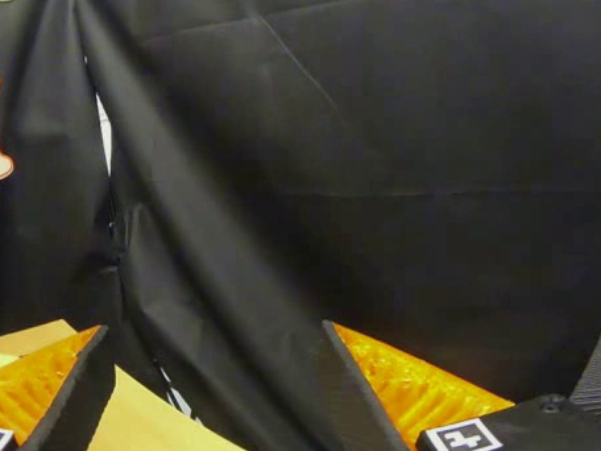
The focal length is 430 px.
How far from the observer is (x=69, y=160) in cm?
91.2

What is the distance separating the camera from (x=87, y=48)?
880mm

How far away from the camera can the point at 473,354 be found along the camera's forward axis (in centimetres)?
68.1

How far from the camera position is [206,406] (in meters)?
1.008

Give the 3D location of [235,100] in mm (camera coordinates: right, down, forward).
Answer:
(-117, -260, 730)

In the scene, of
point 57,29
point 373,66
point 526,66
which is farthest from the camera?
point 57,29

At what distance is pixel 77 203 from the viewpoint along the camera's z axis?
37.01 inches

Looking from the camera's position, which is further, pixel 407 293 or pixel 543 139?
pixel 407 293

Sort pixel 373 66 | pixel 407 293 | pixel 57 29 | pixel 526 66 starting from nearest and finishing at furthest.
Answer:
pixel 526 66 < pixel 373 66 < pixel 407 293 < pixel 57 29

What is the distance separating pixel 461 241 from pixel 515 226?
93 mm

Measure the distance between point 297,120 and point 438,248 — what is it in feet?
1.115

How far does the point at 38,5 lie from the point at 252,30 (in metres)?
0.682

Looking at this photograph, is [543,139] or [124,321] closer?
[543,139]

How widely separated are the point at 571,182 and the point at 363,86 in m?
0.376

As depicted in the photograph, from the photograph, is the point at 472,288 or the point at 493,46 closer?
the point at 493,46

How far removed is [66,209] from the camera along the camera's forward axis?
3.042 feet

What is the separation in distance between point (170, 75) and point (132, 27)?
0.194 meters

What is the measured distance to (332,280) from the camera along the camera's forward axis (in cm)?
77.3

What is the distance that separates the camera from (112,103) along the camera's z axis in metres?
0.890

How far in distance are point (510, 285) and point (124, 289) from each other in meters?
0.900

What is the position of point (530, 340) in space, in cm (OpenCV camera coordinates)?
(40.7, 24.1, 62.9)

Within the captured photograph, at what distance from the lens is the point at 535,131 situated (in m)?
0.536

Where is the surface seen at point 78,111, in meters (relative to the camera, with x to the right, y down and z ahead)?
(-0.558, -0.318, 0.907)
